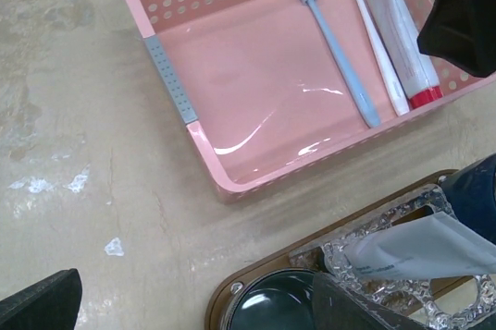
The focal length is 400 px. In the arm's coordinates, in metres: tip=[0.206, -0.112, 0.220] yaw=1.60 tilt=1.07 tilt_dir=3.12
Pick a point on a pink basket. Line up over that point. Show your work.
Pink basket: at (241, 55)
Going straight down, the gripper lands at: (186, 296)
Error right in the image ≈ 0.052 m
Error up in the image ≈ 0.244 m
Image right, in the arm's axes = (cos(yaw), sin(yaw)) = (cos(1.60), sin(1.60)) = (-0.029, 1.000)
Image up, in the arm's axes = (-sin(yaw), cos(yaw)) = (-1.000, -0.029)
Move = error right × image right + error up × image up = 0.052 × (-0.029, 1.000) + 0.244 × (-1.000, -0.029) = (-0.246, 0.045) m
Goal = tip + move = (0.206, -0.112) + (-0.246, 0.045) = (-0.040, -0.067) m
Distance to move = √((-0.246)² + 0.045²) = 0.250 m
Already lined up (within 0.02 m)? 0.250 ≥ 0.02, so no
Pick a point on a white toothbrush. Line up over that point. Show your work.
White toothbrush: at (396, 93)
Going straight down, the gripper lands at: (186, 296)
Error right in the image ≈ 0.214 m
Error up in the image ≈ 0.206 m
Image right, in the arm's axes = (cos(yaw), sin(yaw)) = (cos(1.60), sin(1.60)) = (-0.029, 1.000)
Image up, in the arm's axes = (-sin(yaw), cos(yaw)) = (-1.000, -0.029)
Move = error right × image right + error up × image up = 0.214 × (-0.029, 1.000) + 0.206 × (-1.000, -0.029) = (-0.212, 0.208) m
Goal = tip + move = (0.206, -0.112) + (-0.212, 0.208) = (-0.006, 0.096) m
Distance to move = √((-0.212)² + 0.208²) = 0.297 m
Already lined up (within 0.02 m)? 0.297 ≥ 0.02, so no
